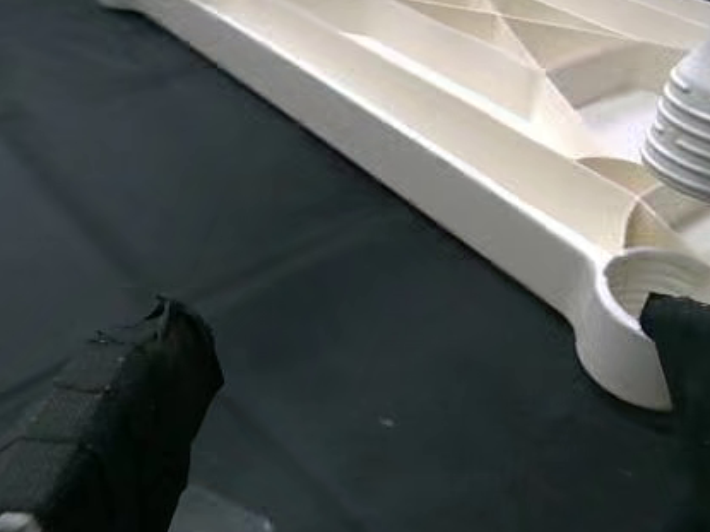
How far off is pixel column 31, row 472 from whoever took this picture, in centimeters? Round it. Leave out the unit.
7

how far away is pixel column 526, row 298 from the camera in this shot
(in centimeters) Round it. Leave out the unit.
27

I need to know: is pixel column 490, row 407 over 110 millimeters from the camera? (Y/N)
Y

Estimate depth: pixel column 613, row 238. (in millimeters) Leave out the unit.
261

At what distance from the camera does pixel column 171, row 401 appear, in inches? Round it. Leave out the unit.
3

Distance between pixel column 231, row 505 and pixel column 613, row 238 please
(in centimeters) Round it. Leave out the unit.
17

